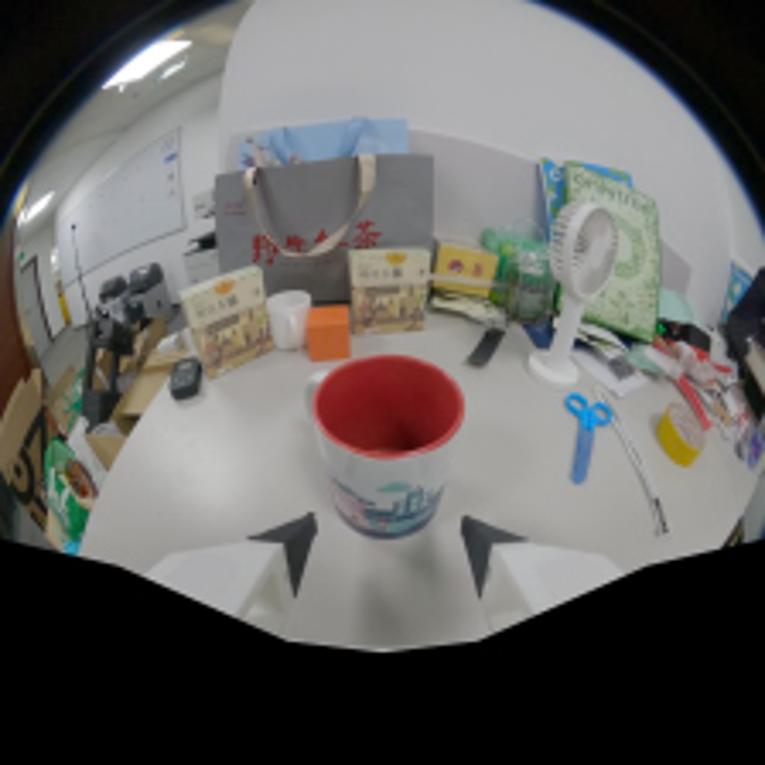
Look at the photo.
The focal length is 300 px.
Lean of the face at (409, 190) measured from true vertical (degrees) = 2°
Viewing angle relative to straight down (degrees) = 52°
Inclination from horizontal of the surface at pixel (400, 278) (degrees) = 90°
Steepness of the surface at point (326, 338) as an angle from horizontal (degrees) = 86°
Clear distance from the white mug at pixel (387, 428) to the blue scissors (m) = 0.12 metres
